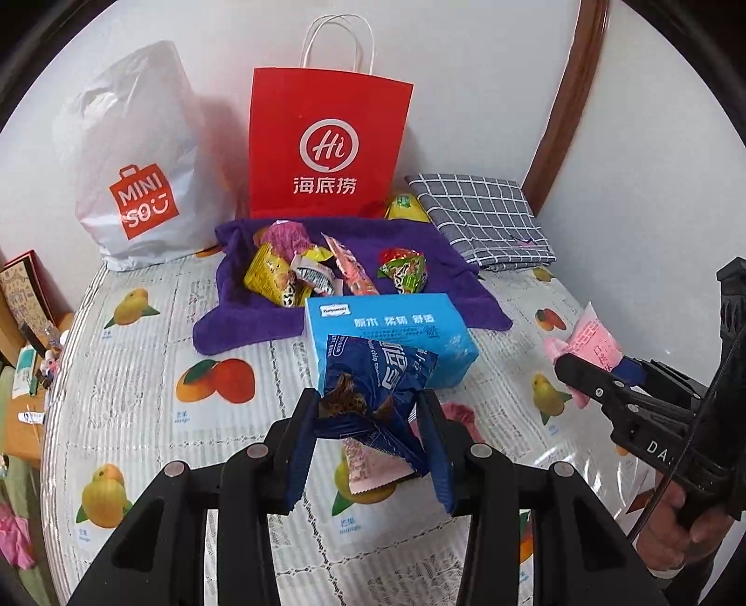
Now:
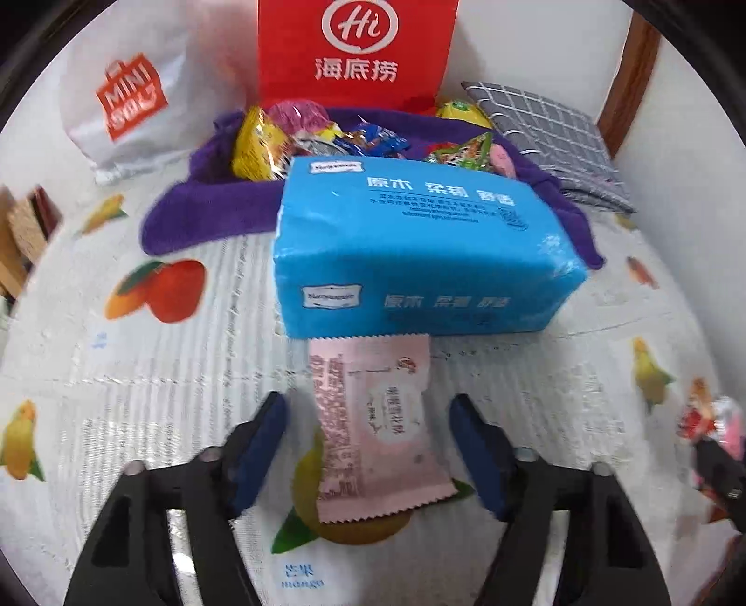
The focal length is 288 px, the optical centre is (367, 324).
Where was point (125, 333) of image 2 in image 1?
[202, 410]
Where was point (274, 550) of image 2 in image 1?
[333, 514]
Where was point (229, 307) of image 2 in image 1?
[276, 390]
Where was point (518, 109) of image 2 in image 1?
[451, 195]
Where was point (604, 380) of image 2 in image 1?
[506, 407]
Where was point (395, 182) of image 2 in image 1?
[369, 321]
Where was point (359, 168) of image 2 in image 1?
[348, 310]
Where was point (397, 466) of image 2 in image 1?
[385, 460]
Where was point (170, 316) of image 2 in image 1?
[237, 399]
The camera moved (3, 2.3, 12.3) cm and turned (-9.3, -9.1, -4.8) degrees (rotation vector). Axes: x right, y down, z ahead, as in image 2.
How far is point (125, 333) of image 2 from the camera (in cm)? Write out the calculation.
Same point in image 1: (202, 410)
Lens distortion: too large to triangulate
Depth ≈ 12.6 cm
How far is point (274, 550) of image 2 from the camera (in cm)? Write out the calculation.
Same point in image 1: (333, 514)
Lens distortion: too large to triangulate
Depth ≈ 8.1 cm
